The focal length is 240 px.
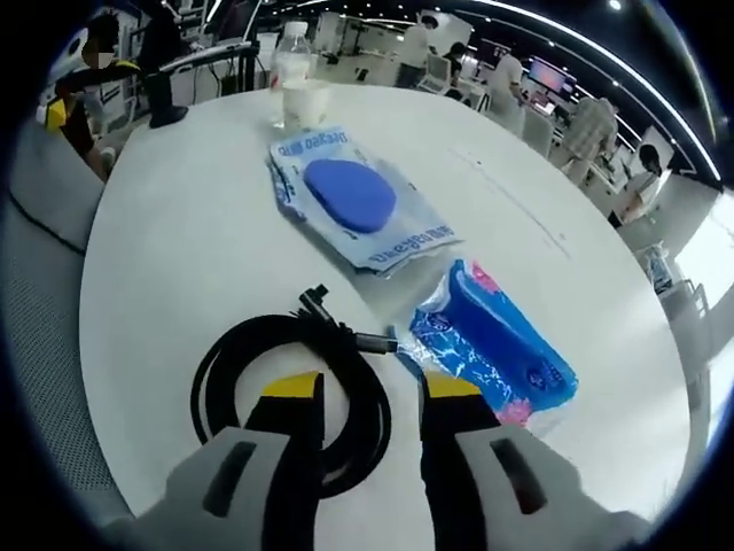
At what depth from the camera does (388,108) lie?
0.474 metres

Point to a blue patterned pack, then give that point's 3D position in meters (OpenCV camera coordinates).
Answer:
(496, 349), at (0.082, 0.052, 0.140)

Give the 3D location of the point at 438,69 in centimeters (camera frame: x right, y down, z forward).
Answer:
(77.5, -233.9, 201.7)

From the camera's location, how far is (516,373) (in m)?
0.133

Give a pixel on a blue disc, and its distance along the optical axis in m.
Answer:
(356, 198), 0.216 m

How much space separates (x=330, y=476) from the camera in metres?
0.093

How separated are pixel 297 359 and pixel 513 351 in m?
0.137

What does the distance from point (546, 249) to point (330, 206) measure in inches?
11.26

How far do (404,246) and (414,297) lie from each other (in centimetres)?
3.9

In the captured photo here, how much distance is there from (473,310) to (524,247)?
0.581 ft

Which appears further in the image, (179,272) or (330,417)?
(179,272)

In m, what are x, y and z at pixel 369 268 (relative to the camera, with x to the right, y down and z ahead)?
(-0.001, -0.002, 0.162)

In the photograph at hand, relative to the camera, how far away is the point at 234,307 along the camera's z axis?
14.3cm

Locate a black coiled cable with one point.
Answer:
(247, 349)

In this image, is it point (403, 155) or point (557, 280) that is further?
point (403, 155)

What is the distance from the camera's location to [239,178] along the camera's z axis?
0.723 ft

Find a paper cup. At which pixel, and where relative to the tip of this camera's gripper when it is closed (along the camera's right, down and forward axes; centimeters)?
[305, 106], offset (-9.0, -25.3, 10.7)

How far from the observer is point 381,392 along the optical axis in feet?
0.413

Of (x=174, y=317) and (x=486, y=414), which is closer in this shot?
(x=486, y=414)

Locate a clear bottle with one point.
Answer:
[294,44]

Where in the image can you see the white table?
(184, 229)

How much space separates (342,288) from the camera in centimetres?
17.0

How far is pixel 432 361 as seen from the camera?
5.67 inches
